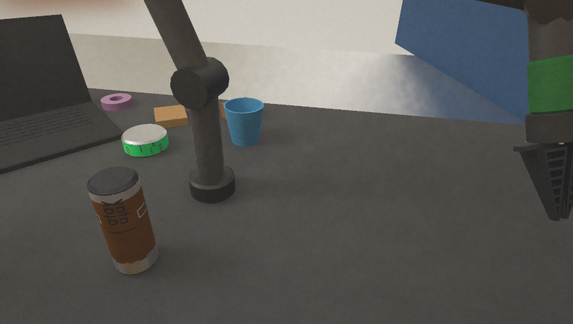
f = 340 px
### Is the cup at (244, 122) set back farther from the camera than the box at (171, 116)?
No

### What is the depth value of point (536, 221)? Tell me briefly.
About 0.532m.

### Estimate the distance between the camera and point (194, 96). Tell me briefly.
Roughly 0.455m.

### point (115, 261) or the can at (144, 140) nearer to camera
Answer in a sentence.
That's point (115, 261).

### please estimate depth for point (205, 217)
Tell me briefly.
0.522m from the camera.

